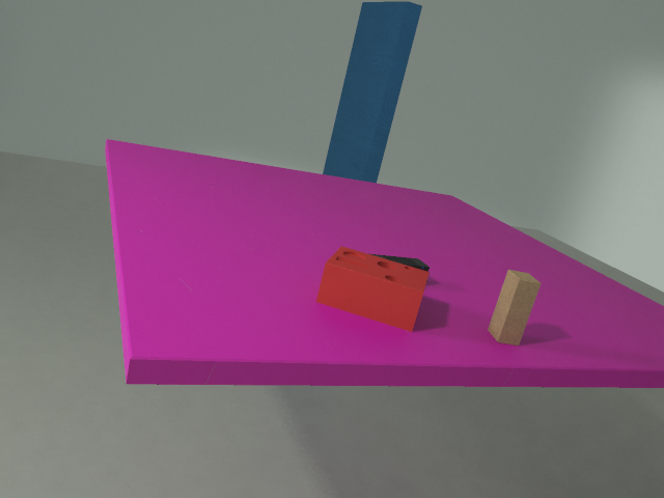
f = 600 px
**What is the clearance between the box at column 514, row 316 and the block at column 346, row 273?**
Around 0.099 m

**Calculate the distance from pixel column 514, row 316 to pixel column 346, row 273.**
Around 0.230 m

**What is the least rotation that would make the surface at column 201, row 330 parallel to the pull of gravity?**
Around 90°

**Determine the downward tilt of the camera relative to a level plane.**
Around 17°

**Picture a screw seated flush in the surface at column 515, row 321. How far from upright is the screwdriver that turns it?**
Around 90°

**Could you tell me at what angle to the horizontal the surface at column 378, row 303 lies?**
Around 90°

